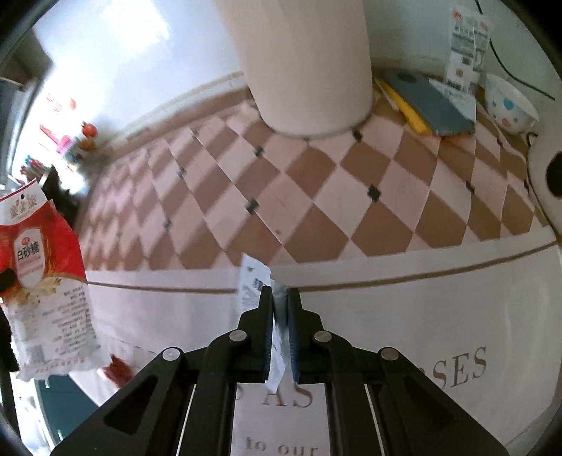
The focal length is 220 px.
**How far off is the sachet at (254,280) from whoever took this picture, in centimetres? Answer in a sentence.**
Relative to the camera, the sachet at (254,280) sits at a depth of 13.6 centimetres.

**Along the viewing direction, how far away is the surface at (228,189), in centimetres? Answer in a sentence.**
Looking through the camera, the surface at (228,189) is about 22.7 centimetres away.

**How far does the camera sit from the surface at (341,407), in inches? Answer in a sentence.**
The camera is separated from the surface at (341,407) by 1.6 inches.

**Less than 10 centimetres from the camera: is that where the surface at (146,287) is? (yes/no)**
no

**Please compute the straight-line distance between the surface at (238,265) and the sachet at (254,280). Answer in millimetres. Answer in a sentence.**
The vector from the surface at (238,265) to the sachet at (254,280) has a length of 58 millimetres.

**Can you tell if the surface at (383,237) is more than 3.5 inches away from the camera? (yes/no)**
yes

